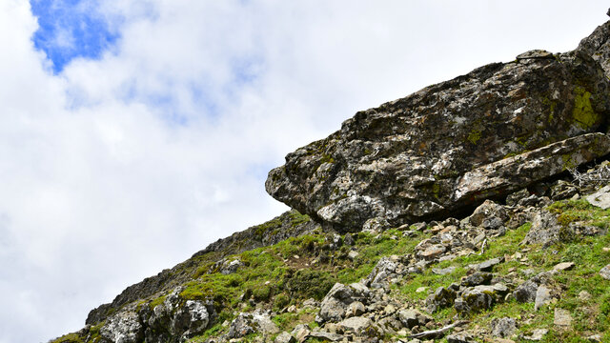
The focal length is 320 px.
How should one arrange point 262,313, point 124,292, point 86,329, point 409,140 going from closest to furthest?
point 262,313 → point 409,140 → point 86,329 → point 124,292

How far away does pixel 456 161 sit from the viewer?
75.4 feet

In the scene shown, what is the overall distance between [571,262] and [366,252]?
456 inches

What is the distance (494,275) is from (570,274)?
2.25 meters

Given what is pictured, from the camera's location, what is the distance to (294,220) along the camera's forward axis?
58.8 meters

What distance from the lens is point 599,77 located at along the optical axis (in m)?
22.8

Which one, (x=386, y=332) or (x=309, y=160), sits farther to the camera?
(x=309, y=160)

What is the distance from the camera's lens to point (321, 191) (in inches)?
1110

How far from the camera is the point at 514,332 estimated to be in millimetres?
8445

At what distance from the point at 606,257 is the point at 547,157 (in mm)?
11806

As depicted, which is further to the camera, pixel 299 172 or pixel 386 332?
pixel 299 172

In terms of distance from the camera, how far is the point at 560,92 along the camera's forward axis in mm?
21719

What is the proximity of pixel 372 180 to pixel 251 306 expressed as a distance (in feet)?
42.4

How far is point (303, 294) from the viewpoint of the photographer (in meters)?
18.1

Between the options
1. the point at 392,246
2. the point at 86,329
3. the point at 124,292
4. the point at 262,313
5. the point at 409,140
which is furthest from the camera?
the point at 124,292

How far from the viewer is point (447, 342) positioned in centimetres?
891

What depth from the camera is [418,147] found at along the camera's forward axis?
985 inches

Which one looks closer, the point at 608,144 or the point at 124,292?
the point at 608,144

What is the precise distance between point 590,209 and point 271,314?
15878 mm

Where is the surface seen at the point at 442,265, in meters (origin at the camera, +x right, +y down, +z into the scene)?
(6.30, 4.29, 14.54)

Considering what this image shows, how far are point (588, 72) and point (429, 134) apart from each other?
11.4m

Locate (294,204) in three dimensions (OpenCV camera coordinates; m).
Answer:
(-1.08, 3.25, 31.44)

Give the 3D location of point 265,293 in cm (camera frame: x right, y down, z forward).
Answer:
(-251, 778, 2020)
